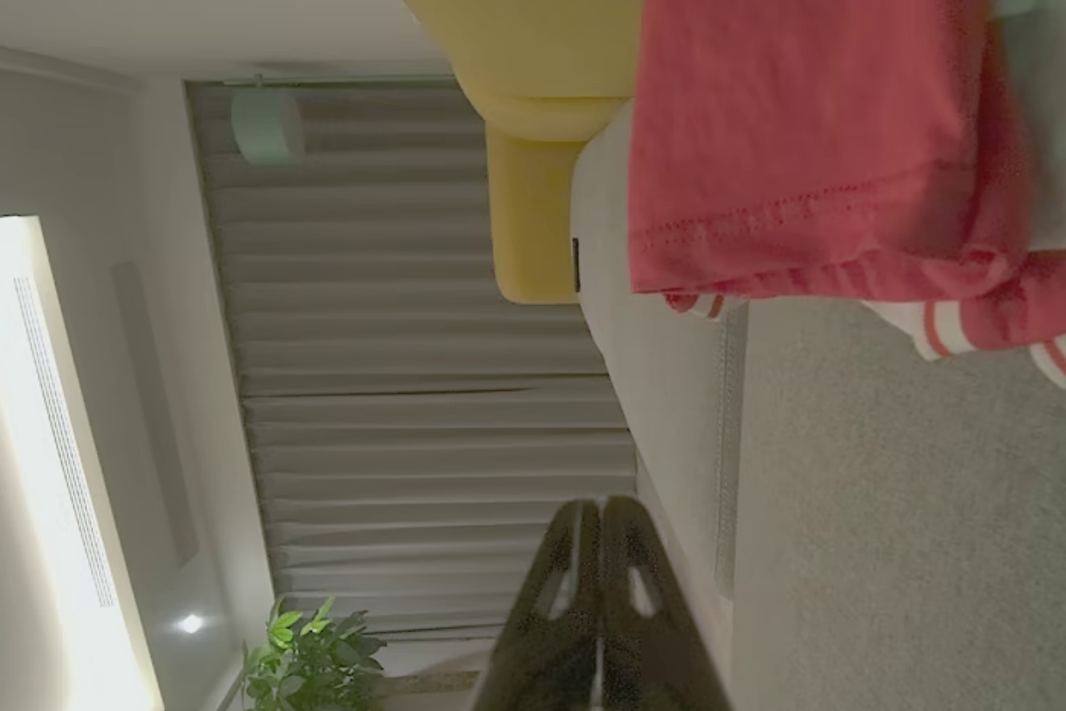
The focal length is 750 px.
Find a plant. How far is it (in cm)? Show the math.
Position in the image: (311, 673)
Opposite edges: (249, 698), (374, 690)
Apparent span = √((374 - 249)² + (698 - 690)²) = 125 px
Physical span ≈ 57.4 cm
Distance from the camera = focal length × physical span / apparent span = 750 × 57.4 / 125 = 344.4 cm
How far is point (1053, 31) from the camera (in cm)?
12.7
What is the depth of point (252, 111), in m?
3.156
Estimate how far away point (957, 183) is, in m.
0.131
